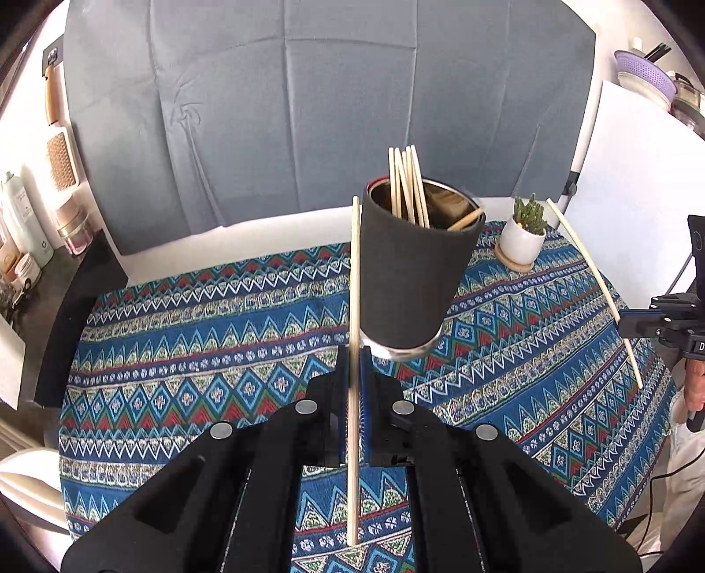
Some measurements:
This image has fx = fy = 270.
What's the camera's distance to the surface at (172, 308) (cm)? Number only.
31.9
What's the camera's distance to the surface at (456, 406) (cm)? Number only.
24.6
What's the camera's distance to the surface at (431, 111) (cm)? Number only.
39.2
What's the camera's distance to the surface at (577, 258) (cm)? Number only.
45.8
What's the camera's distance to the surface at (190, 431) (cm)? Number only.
21.0
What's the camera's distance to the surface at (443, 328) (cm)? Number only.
32.2
